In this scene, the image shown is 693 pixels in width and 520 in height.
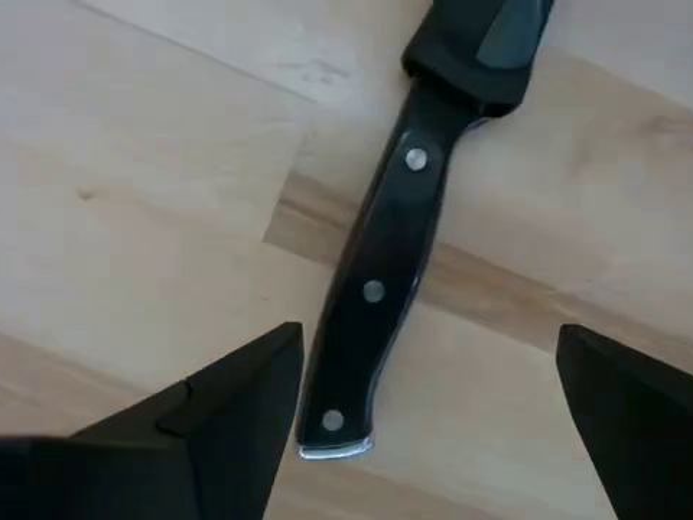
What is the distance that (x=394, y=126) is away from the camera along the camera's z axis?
135mm

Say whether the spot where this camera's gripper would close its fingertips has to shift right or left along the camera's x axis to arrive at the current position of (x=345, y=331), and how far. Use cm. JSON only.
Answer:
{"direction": "left", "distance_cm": 2.0}

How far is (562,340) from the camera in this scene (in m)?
0.102

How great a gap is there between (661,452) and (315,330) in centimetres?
9.0

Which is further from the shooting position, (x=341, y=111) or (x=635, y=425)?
(x=341, y=111)

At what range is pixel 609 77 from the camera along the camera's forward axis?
0.436ft

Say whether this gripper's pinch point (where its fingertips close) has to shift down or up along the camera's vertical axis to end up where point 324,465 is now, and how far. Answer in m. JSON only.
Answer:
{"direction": "down", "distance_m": 0.041}

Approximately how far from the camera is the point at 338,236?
136 mm

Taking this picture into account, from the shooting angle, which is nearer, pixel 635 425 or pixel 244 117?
pixel 635 425

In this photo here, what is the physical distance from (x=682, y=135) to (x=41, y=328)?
195 mm

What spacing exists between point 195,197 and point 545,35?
0.365 ft

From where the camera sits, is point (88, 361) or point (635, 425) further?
point (88, 361)

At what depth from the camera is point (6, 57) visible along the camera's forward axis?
135 millimetres

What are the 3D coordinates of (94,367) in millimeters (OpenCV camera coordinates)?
(-71, 30, 139)

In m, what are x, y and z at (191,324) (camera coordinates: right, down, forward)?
(-0.044, 0.018, 0.138)

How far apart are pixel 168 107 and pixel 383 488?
12.6 centimetres

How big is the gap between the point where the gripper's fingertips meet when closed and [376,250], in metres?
0.029

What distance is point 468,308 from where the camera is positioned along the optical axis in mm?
136

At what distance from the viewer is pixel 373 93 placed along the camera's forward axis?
13.4 centimetres

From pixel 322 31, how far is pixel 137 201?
70mm

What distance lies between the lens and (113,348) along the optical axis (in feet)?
0.454

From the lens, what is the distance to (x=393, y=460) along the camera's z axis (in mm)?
139

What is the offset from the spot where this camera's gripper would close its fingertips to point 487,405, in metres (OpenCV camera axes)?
(0.022, 0.024, 0.030)

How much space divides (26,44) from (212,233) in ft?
0.232

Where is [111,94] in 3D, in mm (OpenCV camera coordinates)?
(-64, -46, 135)
